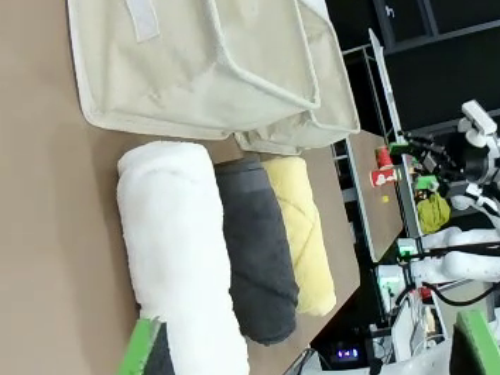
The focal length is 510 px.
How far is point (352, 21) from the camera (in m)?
4.025
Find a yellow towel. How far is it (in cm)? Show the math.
Position in the image: (287, 174)
Edge pixels: (284, 158), (320, 314)
Apparent size = √((320 - 284)² + (314 - 158)²) = 160 px
Physical size ≈ 22.1 cm
Distance from the camera = focal length × physical size / apparent size = 510 × 22.1 / 160 = 70.4 cm
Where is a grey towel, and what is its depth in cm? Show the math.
Position in the image: (263, 286)
Edge pixels: (238, 161), (274, 343)
Apparent size = √((274 - 238)² + (343 - 161)²) = 186 px
Physical size ≈ 20.2 cm
Distance from the camera = focal length × physical size / apparent size = 510 × 20.2 / 186 = 55.4 cm
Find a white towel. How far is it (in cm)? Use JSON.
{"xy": [168, 198], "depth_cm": 38.7}
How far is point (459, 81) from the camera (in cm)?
389.4
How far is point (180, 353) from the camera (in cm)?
37.1
